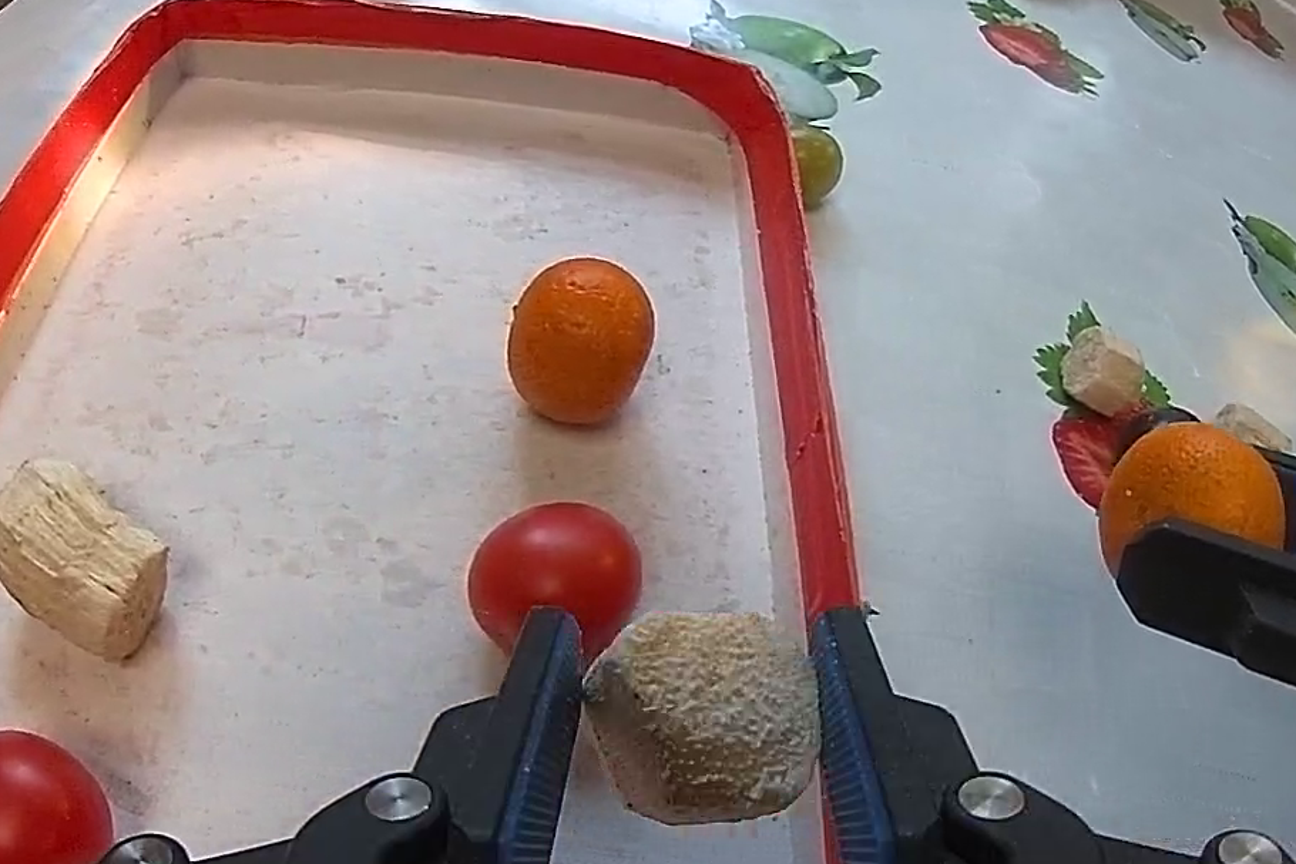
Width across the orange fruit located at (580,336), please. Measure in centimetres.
3.0
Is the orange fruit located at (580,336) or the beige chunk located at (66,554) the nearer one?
beige chunk
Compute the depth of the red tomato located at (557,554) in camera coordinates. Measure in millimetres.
157
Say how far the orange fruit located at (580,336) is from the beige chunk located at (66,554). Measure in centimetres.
11.3
